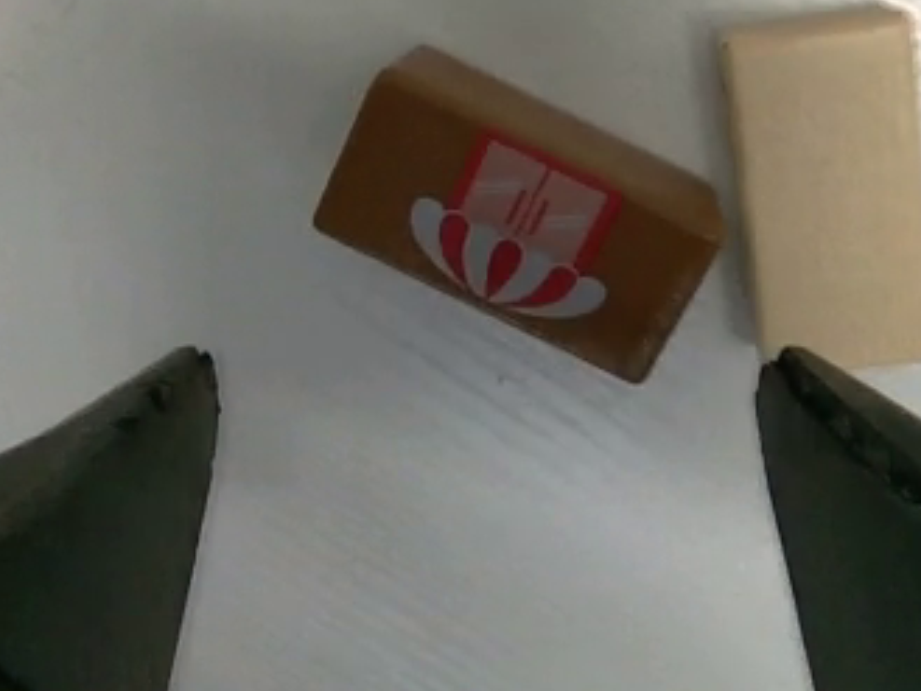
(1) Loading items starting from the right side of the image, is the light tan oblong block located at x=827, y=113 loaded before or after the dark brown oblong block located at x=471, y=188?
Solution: before
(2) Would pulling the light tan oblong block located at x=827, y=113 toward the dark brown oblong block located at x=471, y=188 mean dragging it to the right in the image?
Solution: no
